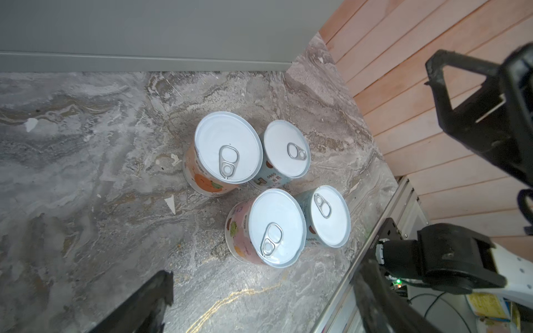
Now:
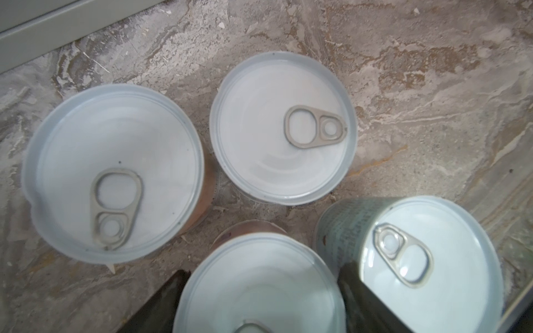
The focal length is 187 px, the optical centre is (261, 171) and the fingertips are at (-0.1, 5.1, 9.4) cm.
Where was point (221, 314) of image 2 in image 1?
[262, 217]
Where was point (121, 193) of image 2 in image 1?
[230, 156]
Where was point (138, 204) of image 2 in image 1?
[237, 163]
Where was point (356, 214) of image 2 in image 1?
[304, 195]
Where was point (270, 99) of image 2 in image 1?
[282, 137]
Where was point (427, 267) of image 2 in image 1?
[330, 212]
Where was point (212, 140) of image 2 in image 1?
[264, 145]
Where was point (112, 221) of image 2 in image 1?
[227, 166]
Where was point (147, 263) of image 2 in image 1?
[195, 211]
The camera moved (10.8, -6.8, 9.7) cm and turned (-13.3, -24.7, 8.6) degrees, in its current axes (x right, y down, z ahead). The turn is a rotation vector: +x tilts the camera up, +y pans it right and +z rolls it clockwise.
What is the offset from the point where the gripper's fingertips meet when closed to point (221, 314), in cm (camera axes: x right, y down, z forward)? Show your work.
In image 1: (262, 217)
Lens distortion: small
With the camera's turn undone = (262, 217) rotated by (13.3, 24.7, -8.6) degrees = (351, 167)
Shift in y = 167 − 314 = -147 px
Pixels from centre = 167 − 171 = -4 px
Depth = (focal length × move down − pixels from centre × move ahead) ÷ shift = (187 × (-6.8) − (-4) × 9.7) ÷ (-147) = (-1271.6 − (-38.8)) ÷ (-147) = -1232.8 ÷ (-147) = 8.4 cm
Right of the camera ≈ -1.8 cm
Down from the camera ≈ 6.0 cm
Offset = (right, down, depth) − fingertips = (-1.8, 6.0, 8.4) − (-0.1, 5.1, 9.4) = (-1.7, 0.9, -1.0) cm
Is that point where the fingertips would close? yes
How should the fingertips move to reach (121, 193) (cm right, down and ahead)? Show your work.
In image 1: (230, 156)
Lens distortion: small
With the camera's turn undone = (230, 156) rotated by (13.3, 24.7, -8.6) degrees = (307, 108)
Shift in x = 307 − 121 = 186 px
Pixels from centre = 307 − 261 = 46 px
Depth = (focal length × move right − pixels from centre × move ahead) ÷ shift = (187 × 10.8 − 46 × 9.7) ÷ 186 = (2019.6 − 446.2) ÷ 186 = 1573.4 ÷ 186 = 8.5 cm
Right of the camera = (x − centre x) × depth ÷ focal length = (121 − 261) × 8.5 ÷ 187 = -6.4 cm
Down from the camera = (y − centre y) × depth ÷ focal length = (193 − 171) × 8.5 ÷ 187 = 1.0 cm
Offset = (right, down, depth) − fingertips = (-6.4, 1.0, 8.5) − (-0.1, 5.1, 9.4) = (-6.3, -4.1, -0.9) cm
Is that point where the fingertips would close? no
